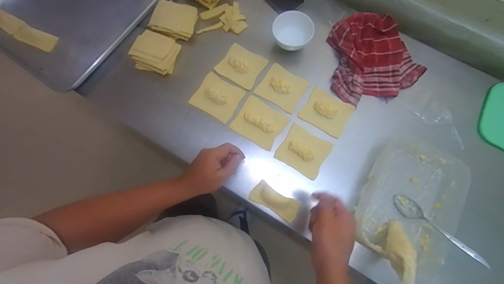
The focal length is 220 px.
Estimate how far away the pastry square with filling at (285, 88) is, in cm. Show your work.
Edge pixels: (264, 77), (299, 98)
Real size ≈ 10.4 cm
Size in pixels = √((299 − 264)² + (98 − 77)²) = 41 px
Distance from the camera = focal length × real size ÷ size in pixels = 220 × 10.4 ÷ 41 = 55.8 cm
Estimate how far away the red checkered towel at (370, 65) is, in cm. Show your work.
Edge pixels: (335, 69), (427, 69)
Real size ≈ 23.3 cm
Size in pixels = 427 − 335 = 92 px
Distance from the camera = focal length × real size ÷ size in pixels = 220 × 23.3 ÷ 92 = 55.7 cm
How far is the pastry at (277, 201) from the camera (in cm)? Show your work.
Edge pixels: (252, 188), (296, 215)
Real size ≈ 11.5 cm
Size in pixels = √((296 − 252)² + (215 − 188)²) = 52 px
Distance from the camera = focal length × real size ÷ size in pixels = 220 × 11.5 ÷ 52 = 48.7 cm
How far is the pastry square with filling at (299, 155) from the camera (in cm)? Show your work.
Edge pixels: (276, 149), (319, 172)
Real size ≈ 11.3 cm
Size in pixels = √((319 − 276)² + (172 − 149)²) = 49 px
Distance from the camera = focal length × real size ÷ size in pixels = 220 × 11.3 ÷ 49 = 50.7 cm
